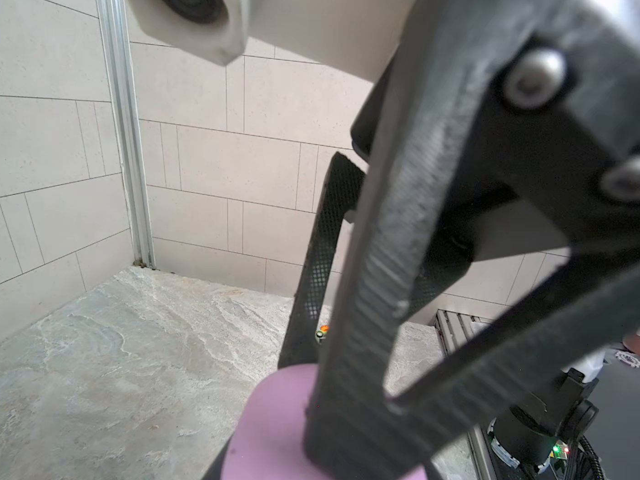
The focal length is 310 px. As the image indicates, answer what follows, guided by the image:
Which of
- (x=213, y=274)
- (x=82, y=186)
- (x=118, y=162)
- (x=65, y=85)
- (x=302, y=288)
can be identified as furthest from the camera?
(x=213, y=274)

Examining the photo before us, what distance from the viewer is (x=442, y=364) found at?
0.063 meters

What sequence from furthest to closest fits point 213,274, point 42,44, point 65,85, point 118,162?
point 213,274
point 118,162
point 65,85
point 42,44

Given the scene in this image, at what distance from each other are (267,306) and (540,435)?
481 mm

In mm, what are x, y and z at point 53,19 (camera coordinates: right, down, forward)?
(-434, -337, 520)

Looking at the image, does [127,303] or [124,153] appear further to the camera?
[124,153]

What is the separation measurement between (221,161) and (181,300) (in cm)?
29.2

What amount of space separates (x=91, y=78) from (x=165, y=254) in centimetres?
38.1

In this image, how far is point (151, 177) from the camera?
72.9 cm

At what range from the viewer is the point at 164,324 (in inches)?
22.20

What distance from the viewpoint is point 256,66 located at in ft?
1.969

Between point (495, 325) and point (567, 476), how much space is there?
46.3 cm

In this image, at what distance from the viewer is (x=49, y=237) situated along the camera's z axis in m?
0.559

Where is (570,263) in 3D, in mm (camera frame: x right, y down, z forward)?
(51, 5, 61)

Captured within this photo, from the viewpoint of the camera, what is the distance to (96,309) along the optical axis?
585mm

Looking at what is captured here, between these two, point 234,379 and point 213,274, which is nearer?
point 234,379

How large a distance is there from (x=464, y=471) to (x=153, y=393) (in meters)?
0.430

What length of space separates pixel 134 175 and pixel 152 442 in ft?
1.812

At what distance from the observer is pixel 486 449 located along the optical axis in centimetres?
38.7

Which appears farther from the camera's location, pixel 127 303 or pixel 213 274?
pixel 213 274

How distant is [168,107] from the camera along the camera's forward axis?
66.3cm

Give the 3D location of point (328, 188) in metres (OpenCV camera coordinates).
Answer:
(0.003, -0.020, 0.128)

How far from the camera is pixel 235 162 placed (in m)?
0.674
